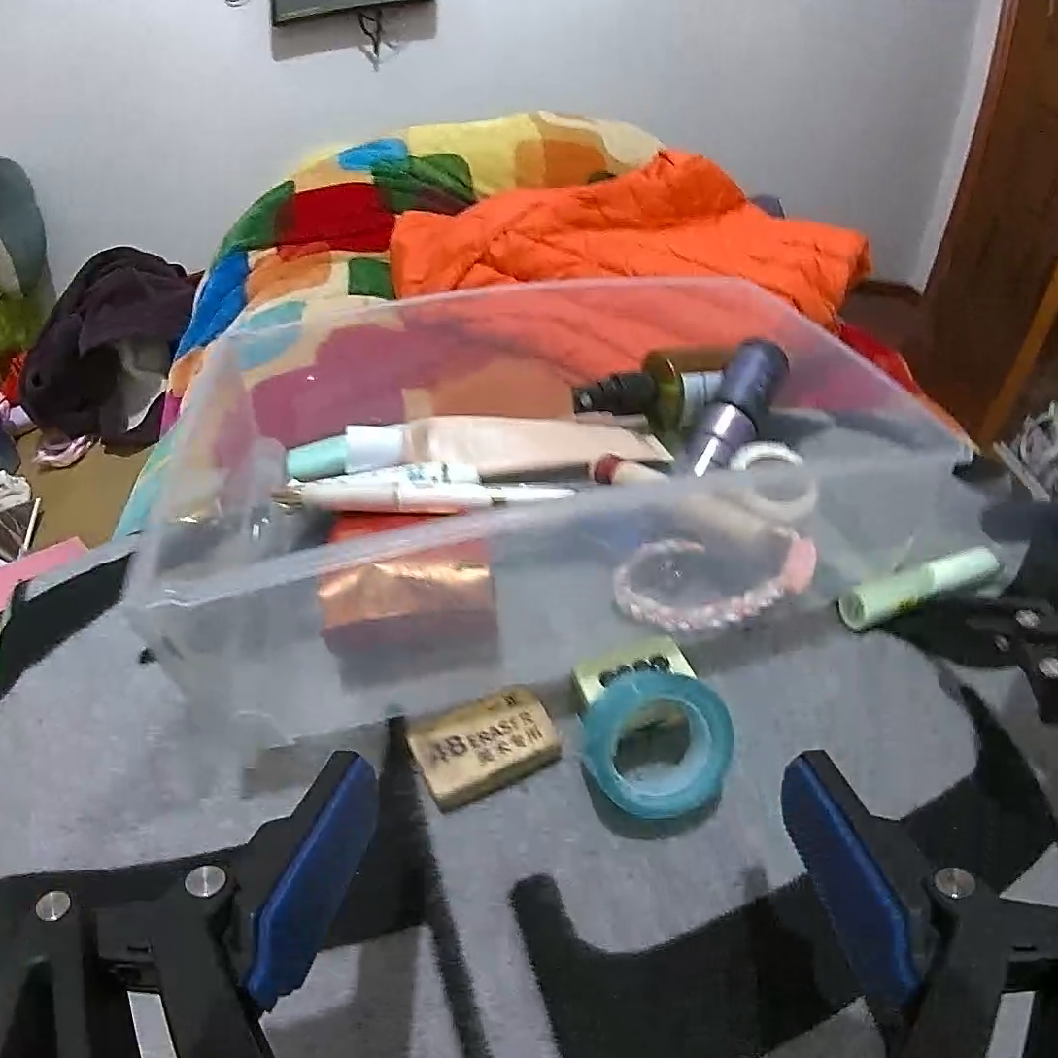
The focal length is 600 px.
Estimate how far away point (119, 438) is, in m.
0.660
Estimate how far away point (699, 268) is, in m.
0.478
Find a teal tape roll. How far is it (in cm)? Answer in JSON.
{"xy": [657, 750], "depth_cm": 17.5}
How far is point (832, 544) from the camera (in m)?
0.186
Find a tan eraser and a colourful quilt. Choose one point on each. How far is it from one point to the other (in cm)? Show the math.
Tan eraser: pixel (483, 744), depth ~ 16.3 cm
Colourful quilt: pixel (349, 197), depth ~ 59.9 cm
Gap across the image ~ 62.3 cm
Depth gap = 59.9 - 16.3 = 43.6 cm
Straight-line distance = sqrt(gap across the image**2 + depth gap**2) = sqrt(62.3**2 + 43.6**2) = 76.0 cm
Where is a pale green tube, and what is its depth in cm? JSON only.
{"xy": [920, 587], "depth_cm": 21.1}
